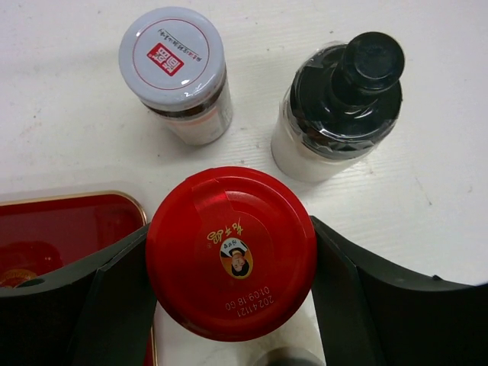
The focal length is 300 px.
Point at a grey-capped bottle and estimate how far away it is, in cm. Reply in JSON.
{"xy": [174, 61], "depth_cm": 16.9}
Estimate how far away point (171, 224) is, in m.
0.110
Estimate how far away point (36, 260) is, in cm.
24.7
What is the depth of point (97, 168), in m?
0.258
